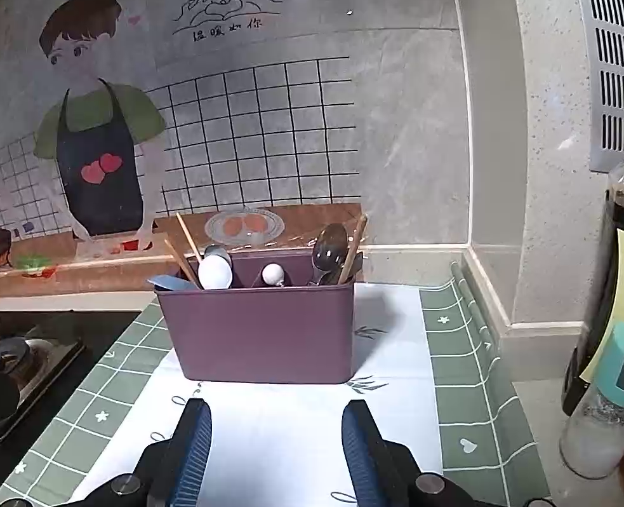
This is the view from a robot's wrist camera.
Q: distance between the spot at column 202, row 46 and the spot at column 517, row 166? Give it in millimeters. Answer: 402 mm
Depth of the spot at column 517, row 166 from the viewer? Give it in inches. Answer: 12.0 in
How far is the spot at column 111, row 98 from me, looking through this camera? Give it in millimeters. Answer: 494 mm
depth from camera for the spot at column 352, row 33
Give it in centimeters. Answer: 42.8 cm
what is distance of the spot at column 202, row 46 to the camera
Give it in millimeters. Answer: 454 mm
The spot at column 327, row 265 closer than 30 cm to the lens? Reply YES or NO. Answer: NO
